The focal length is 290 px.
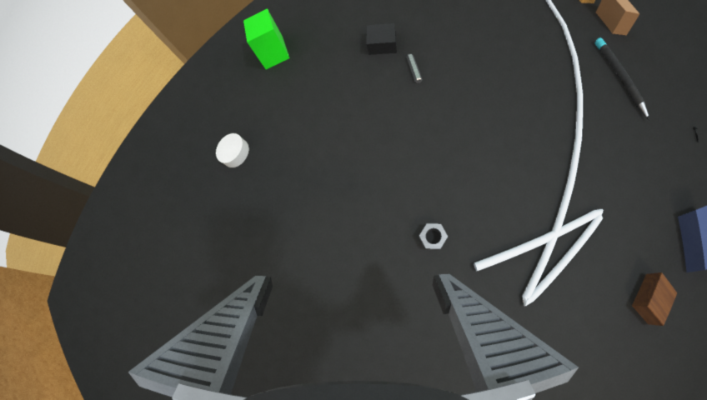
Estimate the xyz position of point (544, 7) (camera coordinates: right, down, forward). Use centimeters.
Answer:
(21.7, -21.8, 22.0)

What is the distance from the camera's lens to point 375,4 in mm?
257

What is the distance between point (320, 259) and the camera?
195mm

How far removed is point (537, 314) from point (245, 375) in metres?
0.216

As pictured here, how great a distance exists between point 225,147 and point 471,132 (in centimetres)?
20.0

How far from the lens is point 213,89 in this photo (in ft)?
0.873

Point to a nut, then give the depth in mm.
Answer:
[436,228], 177 mm

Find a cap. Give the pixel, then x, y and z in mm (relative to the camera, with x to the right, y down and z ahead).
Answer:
(232,150), at (-101, -41, 222)

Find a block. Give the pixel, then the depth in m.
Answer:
[654, 299], 0.115 m

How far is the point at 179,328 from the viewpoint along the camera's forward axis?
0.200 meters

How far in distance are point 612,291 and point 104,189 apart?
53.6 centimetres

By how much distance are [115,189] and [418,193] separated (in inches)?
13.48

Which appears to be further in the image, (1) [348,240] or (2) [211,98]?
(2) [211,98]

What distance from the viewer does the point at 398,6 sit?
0.251 m

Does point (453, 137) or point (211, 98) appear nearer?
point (453, 137)

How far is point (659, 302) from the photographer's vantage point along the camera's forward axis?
0.370 ft

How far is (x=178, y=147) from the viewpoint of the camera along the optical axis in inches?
9.99

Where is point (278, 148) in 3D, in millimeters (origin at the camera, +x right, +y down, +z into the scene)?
(-61, -42, 226)

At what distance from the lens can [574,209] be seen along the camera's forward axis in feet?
0.548
